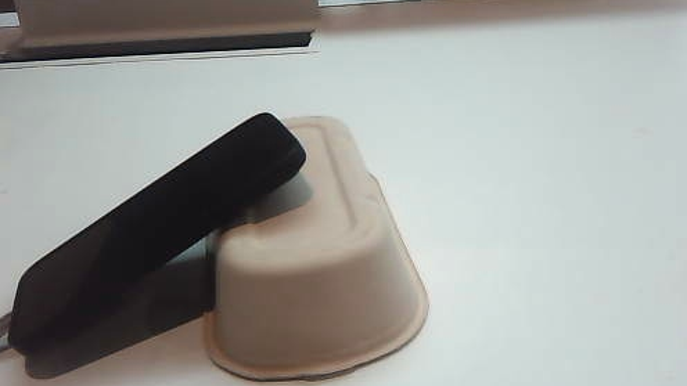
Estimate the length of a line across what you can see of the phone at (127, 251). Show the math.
True span ≈ 16.7 cm
Opposite edges: (9, 334), (292, 136)
Apparent span = √((292 − 9)² + (334 − 136)²) = 345 px
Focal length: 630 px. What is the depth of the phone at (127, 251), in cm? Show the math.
Depth = focal length × true span / apparent span = 630 × 16.7 / 345 = 30.5 cm
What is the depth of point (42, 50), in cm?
74.2
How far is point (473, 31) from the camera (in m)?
0.658
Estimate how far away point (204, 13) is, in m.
0.747
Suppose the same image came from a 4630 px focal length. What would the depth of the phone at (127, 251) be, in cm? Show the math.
Depth = focal length × true span / apparent span = 4630 × 16.7 / 345 = 224.1 cm
